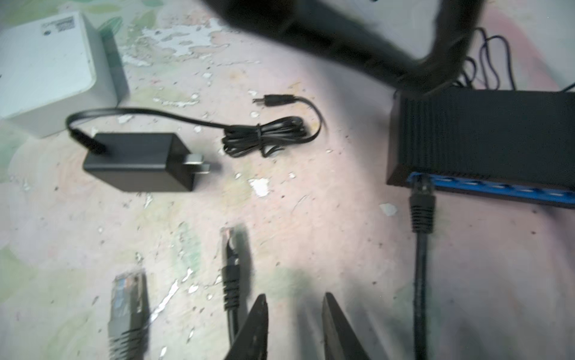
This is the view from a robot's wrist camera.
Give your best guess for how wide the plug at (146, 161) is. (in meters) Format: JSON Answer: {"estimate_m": 0.039}
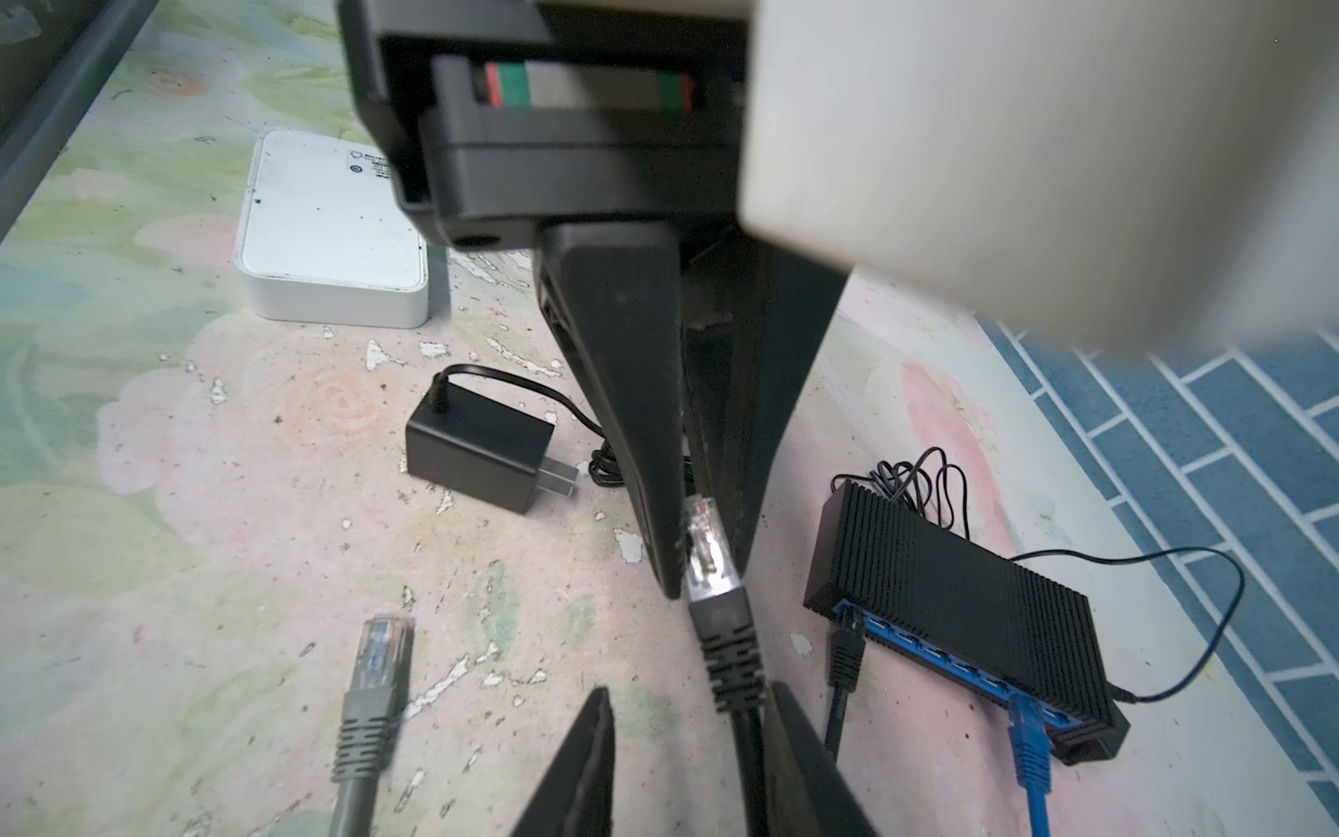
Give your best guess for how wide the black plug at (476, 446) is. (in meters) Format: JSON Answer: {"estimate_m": 0.038}
